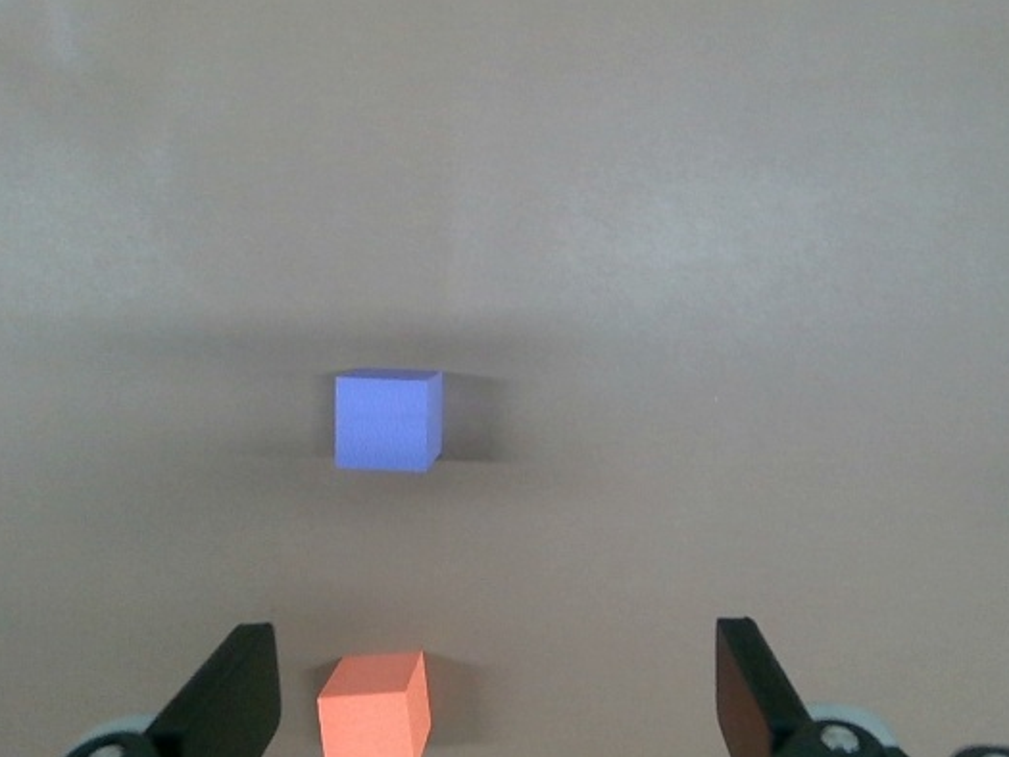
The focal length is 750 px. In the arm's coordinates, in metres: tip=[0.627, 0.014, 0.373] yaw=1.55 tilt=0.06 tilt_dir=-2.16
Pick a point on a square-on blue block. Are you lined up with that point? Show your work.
Square-on blue block: at (391, 410)
Spot straight below the gripper: (551, 402)
Error right in the picture ≈ -0.102 m
Error up in the picture ≈ 0.005 m
Picture right, in the arm's axes = (cos(yaw), sin(yaw)) = (cos(1.55), sin(1.55)) = (0.021, 1.000)
Picture up, in the arm's axes = (-sin(yaw), cos(yaw)) = (-1.000, 0.021)
Move = error right × picture right + error up × picture up = -0.102 × (0.021, 1.000) + 0.005 × (-1.000, 0.021) = (-0.007, -0.102) m
Target = tip + move = (0.627, 0.014) + (-0.007, -0.102) = (0.620, -0.088) m
Distance to move = √((-0.007)² + (-0.102)²) = 0.102 m
Lined up (within 0.02 m)? 0.102 ≥ 0.02, so no
